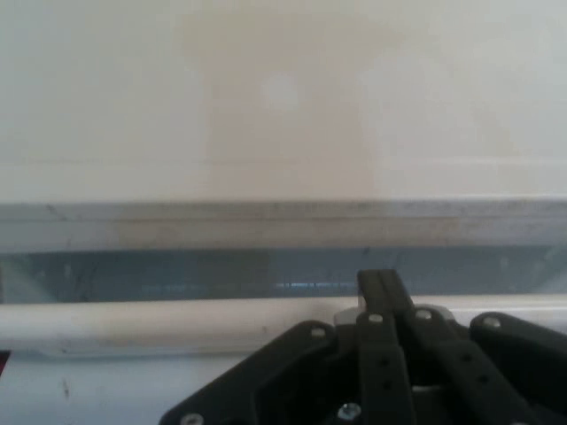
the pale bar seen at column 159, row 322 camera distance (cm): 22
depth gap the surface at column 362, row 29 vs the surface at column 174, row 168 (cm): 5
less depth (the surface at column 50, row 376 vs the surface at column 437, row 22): surface at column 437, row 22
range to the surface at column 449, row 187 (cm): 25
